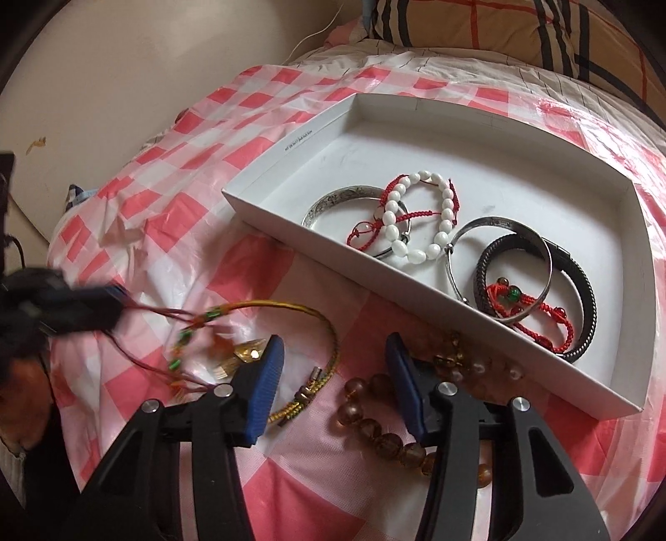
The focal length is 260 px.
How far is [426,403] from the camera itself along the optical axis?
0.071 metres

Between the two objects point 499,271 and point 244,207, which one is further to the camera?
point 244,207

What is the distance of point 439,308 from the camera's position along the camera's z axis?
99 mm

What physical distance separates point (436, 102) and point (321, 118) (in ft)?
0.362

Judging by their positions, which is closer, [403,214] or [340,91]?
[403,214]

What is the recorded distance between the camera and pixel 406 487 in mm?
77

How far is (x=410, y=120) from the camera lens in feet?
0.678

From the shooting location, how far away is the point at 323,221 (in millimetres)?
172

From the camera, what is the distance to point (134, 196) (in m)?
0.248

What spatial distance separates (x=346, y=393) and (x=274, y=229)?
107 millimetres

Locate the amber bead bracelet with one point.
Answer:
[387, 441]

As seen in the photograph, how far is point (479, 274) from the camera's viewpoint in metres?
0.115

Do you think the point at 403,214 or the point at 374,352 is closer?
the point at 374,352

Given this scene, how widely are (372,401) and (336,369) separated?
0.077 feet

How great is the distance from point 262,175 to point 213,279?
9.4cm

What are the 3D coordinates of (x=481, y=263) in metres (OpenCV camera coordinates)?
(0.076, -0.008, 0.118)

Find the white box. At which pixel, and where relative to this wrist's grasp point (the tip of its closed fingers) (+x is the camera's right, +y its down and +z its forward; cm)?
(416, 291), offset (3.3, -3.1, -2.8)

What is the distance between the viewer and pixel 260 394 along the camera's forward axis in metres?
0.079

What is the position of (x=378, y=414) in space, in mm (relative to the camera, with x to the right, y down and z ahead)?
(19, 59, 99)
